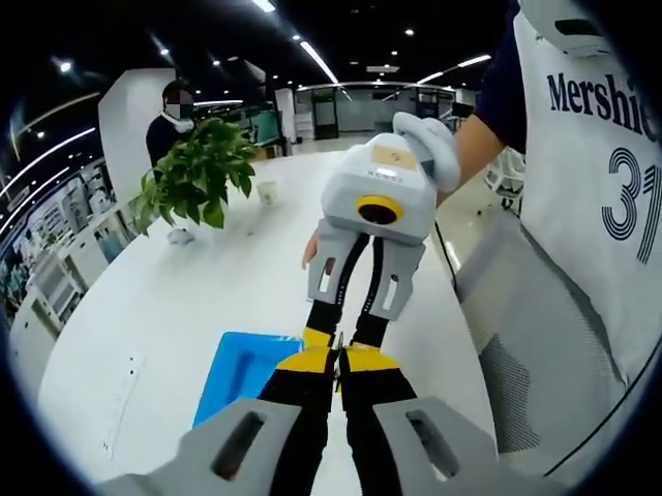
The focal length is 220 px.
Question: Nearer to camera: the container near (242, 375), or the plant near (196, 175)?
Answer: The container.

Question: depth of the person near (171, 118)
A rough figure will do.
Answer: 873 mm.

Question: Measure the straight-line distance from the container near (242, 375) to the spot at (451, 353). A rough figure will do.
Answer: 303 mm.

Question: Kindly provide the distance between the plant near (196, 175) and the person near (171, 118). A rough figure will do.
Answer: 1049 mm.

